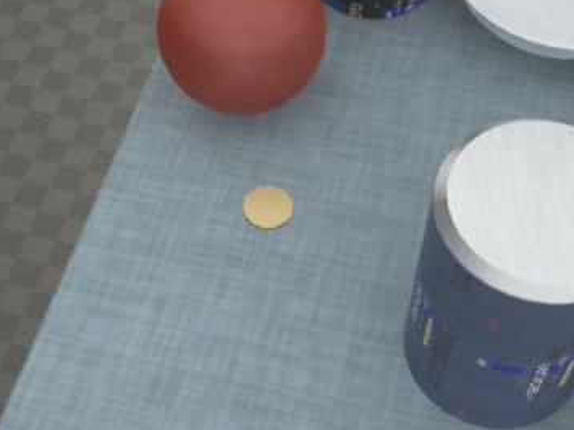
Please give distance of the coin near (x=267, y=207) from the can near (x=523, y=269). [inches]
6.5 inches.
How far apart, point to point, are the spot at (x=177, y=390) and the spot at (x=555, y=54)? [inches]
9.1 inches.
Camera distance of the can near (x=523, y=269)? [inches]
14.0 inches.
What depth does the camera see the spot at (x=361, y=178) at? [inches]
20.1 inches.
